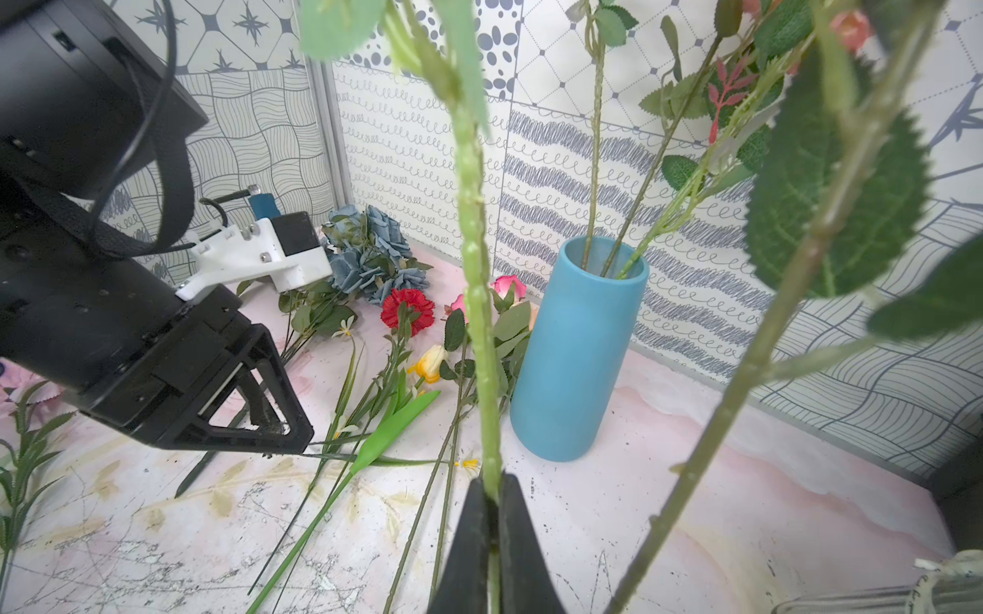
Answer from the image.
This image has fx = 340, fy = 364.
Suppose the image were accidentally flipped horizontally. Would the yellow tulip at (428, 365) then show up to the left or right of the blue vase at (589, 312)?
Right
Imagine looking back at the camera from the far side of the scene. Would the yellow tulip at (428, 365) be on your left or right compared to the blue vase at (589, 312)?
Right
